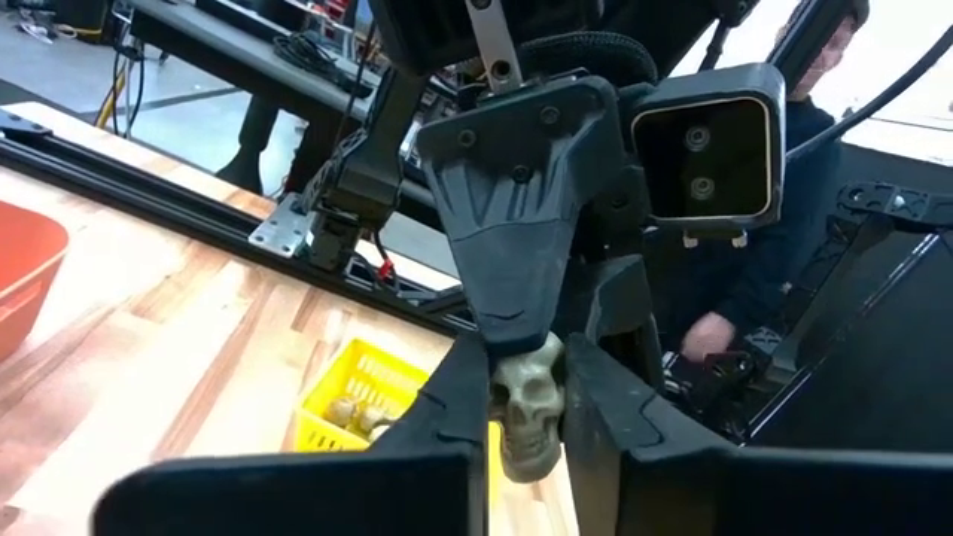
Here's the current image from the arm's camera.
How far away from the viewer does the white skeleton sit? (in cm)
9.1 cm
